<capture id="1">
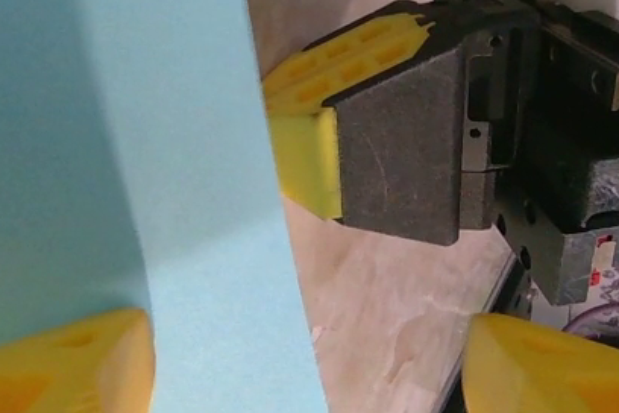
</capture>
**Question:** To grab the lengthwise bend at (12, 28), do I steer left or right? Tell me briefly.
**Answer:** From what I can see, left.

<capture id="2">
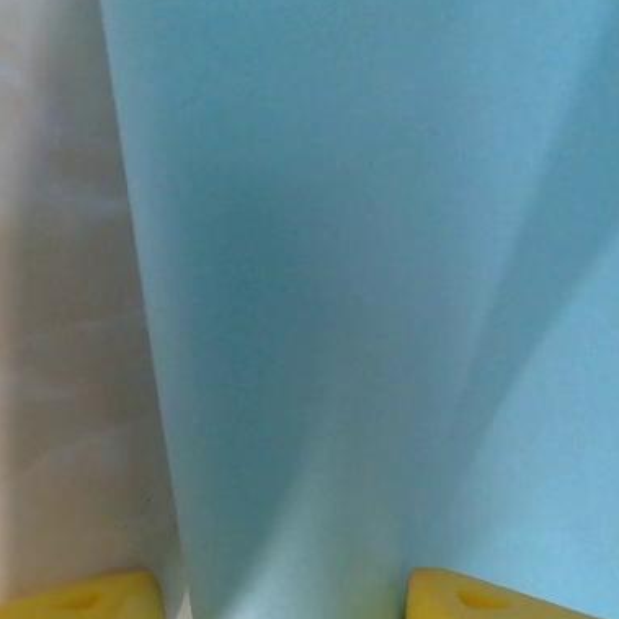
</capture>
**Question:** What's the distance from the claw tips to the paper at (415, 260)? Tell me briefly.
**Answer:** About 5.2 cm straight-line.

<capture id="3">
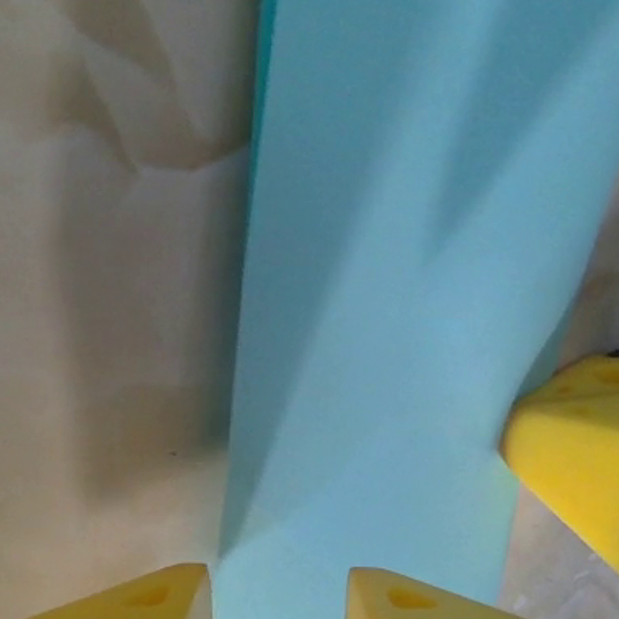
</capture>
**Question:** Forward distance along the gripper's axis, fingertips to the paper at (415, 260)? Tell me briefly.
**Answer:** About 3.8 cm along the axis.

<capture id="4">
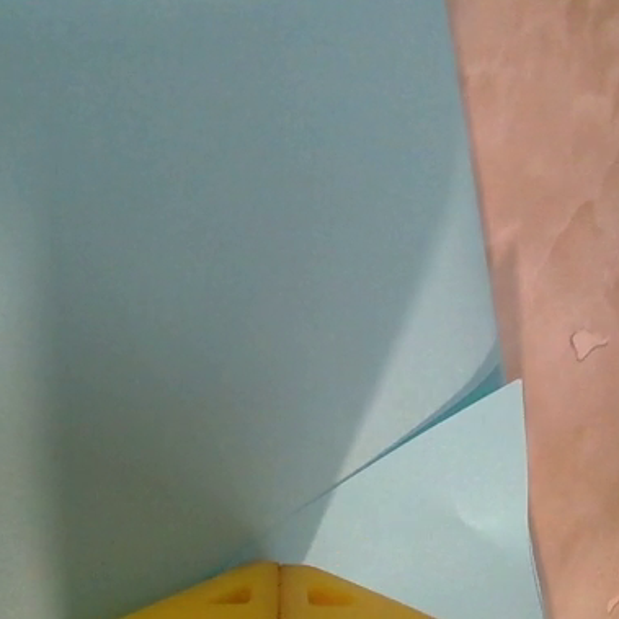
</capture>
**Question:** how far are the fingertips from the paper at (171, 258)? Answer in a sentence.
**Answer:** The paper at (171, 258) is 5.1 cm away.

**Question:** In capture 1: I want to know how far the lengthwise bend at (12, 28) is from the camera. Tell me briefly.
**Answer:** Approximately 7.5 cm.

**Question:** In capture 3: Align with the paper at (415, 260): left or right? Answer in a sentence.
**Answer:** I'm going with right.

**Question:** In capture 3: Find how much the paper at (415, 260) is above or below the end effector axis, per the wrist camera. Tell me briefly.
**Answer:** Approximately 3.9 cm up.

